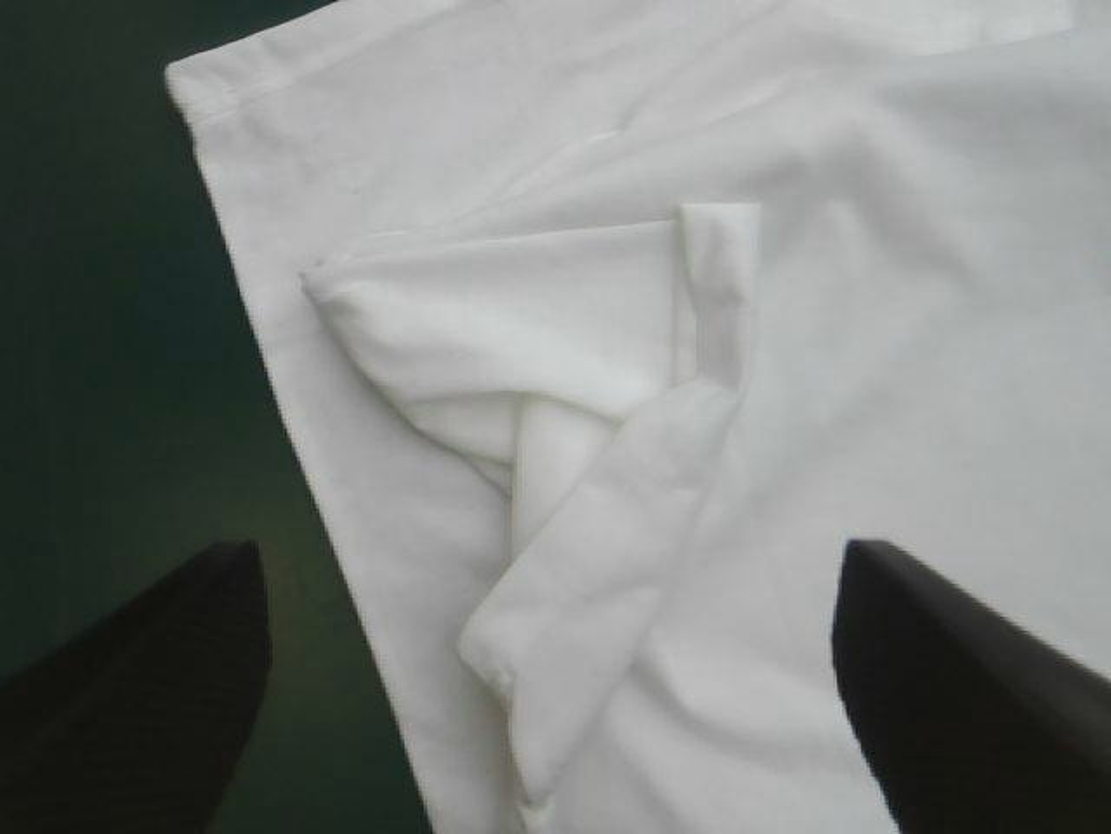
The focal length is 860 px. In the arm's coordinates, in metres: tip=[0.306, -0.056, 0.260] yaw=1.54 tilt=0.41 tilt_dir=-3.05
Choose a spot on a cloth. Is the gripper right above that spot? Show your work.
Cloth: at (726, 287)
Going straight down, the gripper lands at: (581, 486)
Gap right in the picture ≈ 0.052 m
Gap up in the picture ≈ 0.069 m
Picture right, in the arm's axes = (cos(yaw), sin(yaw)) = (cos(1.54), sin(1.54)) = (0.031, 1.000)
Picture up, in the arm's axes = (-sin(yaw), cos(yaw)) = (-1.000, 0.031)
Move = gap right × picture right + gap up × picture up = 0.052 × (0.031, 1.000) + 0.069 × (-1.000, 0.031) = (-0.067, 0.054) m
Target = tip + move = (0.306, -0.056) + (-0.067, 0.054) = (0.239, -0.002) m
Distance to move = √((-0.067)² + 0.054²) = 0.086 m
Lined up (within 0.02 m)? 0.086 ≥ 0.02, so no
